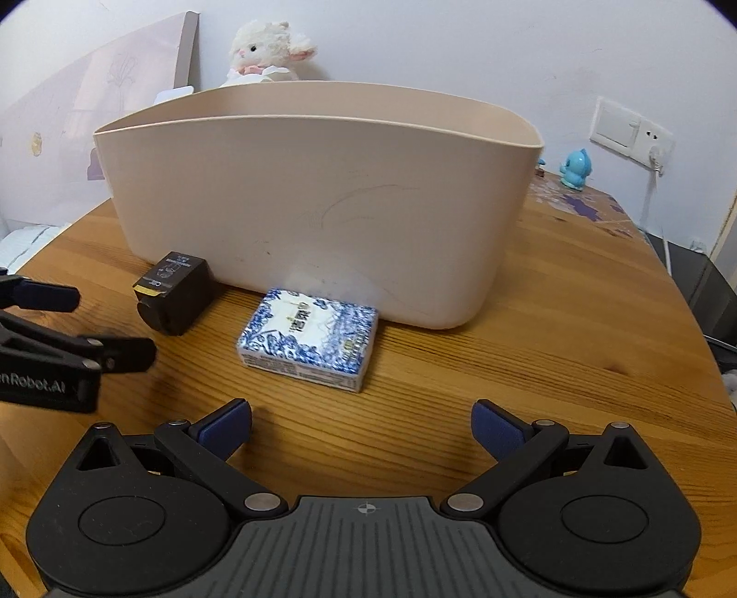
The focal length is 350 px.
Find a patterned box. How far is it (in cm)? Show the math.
Location: (308, 338)
Edges: (247, 322), (371, 352)
Size in the image = √((371 - 247)² + (352 - 322)²) = 128 px
Physical size ≈ 6.6 cm
Depth = focal length × physical size / size in the image = 350 × 6.6 / 128 = 18.0 cm
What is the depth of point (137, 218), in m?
0.191
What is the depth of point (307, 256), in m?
0.174
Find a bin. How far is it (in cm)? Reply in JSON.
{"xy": [318, 197], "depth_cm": 14.5}
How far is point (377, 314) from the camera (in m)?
0.188
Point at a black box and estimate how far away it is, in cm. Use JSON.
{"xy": [175, 292], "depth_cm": 17.7}
